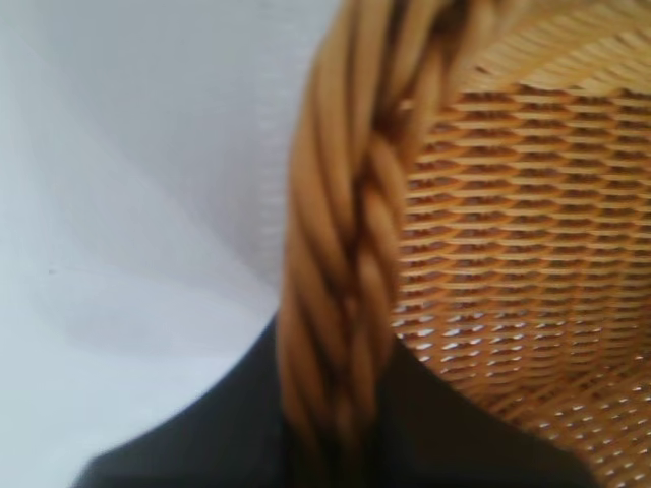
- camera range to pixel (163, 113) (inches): 7.1
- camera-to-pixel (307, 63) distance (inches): 7.3
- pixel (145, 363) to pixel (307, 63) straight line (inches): 5.2
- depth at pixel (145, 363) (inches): 8.3
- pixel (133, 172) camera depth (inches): 7.2
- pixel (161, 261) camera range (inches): 7.8
